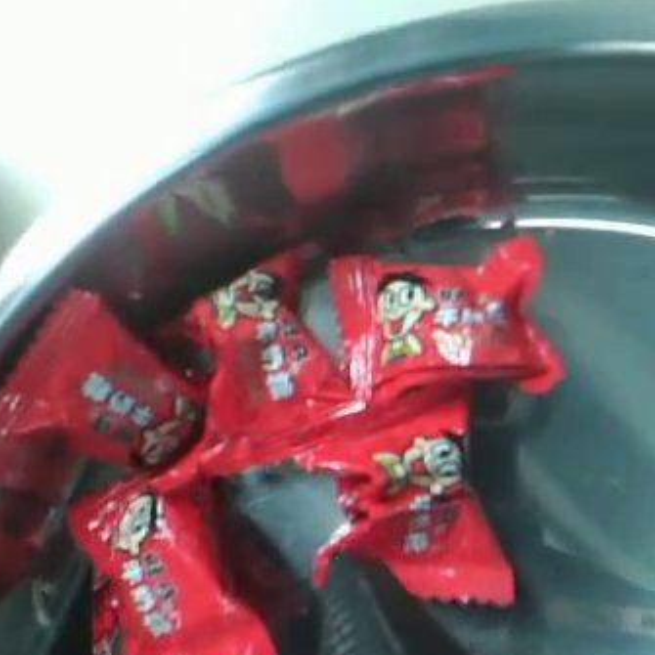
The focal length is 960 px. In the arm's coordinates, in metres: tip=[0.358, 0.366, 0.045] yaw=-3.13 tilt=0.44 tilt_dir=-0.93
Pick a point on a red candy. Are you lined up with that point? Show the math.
Red candy: pixel (190, 632)
Going straight down, the gripper lands at: (286, 538)
Offset right in the picture ~ -0.014 m
Offset up in the picture ~ -0.014 m
Picture right, in the arm's axes = (cos(yaw), sin(yaw)) = (cos(-3.13), sin(-3.13)) = (-1.000, -0.012)
Picture up, in the arm's axes = (-sin(yaw), cos(yaw)) = (0.012, -1.000)
Move = offset right * picture right + offset up * picture up = -0.014 * (-1.000, -0.012) + (-0.014) * (0.012, -1.000) = (0.014, 0.014) m
New position = tip + move = (0.358, 0.366) + (0.014, 0.014) = (0.372, 0.380) m
Length of the move = sqrt(0.014**2 + 0.014**2) = 0.01980 m
Lined up (within 0.02 m)? 0.01980 < 0.02, so yes
